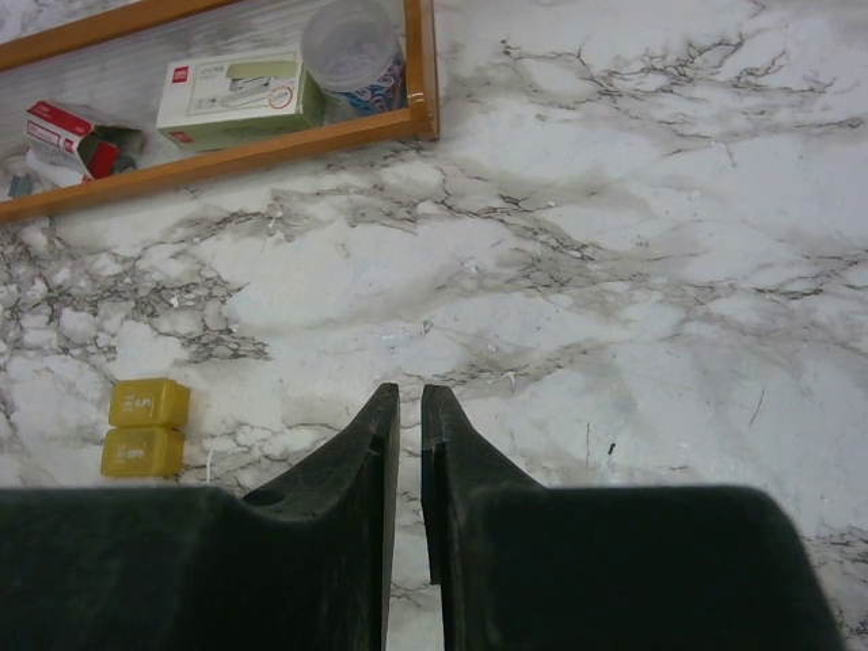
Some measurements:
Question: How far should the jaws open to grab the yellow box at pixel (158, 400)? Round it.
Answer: 0.03m

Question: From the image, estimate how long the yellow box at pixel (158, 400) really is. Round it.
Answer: 0.04m

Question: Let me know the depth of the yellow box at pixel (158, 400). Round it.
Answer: 0.32m

